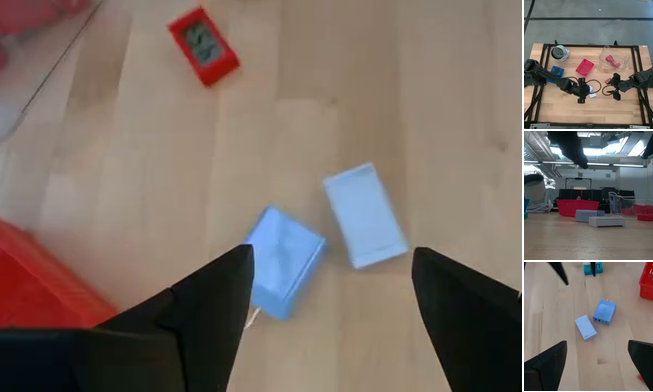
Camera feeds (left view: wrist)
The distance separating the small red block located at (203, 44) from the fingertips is 24.5 cm.
